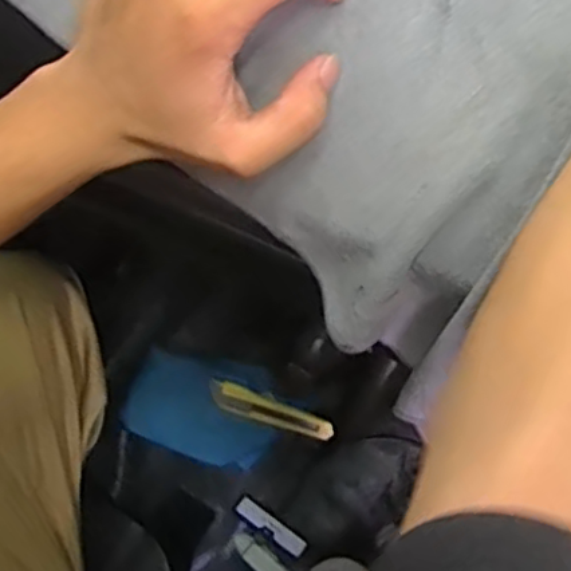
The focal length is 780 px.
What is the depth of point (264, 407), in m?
0.923
